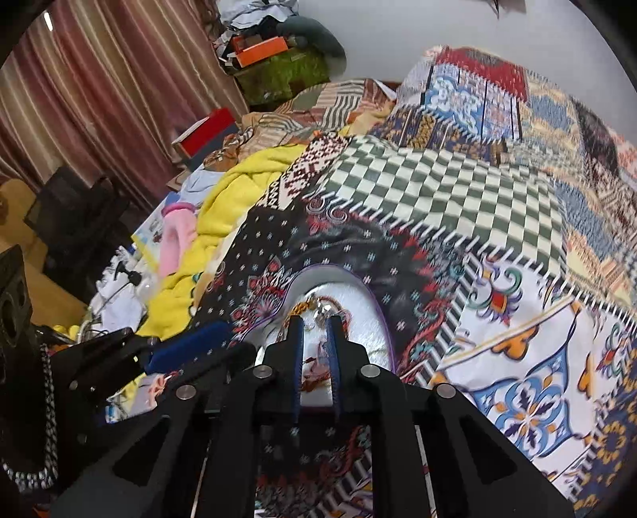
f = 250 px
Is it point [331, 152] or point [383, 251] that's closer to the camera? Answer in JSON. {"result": "point [383, 251]"}
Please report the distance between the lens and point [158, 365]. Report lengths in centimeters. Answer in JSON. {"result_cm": 10.9}
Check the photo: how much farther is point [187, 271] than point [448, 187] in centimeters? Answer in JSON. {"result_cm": 17.7}
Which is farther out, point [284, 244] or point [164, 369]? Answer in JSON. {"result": "point [284, 244]"}
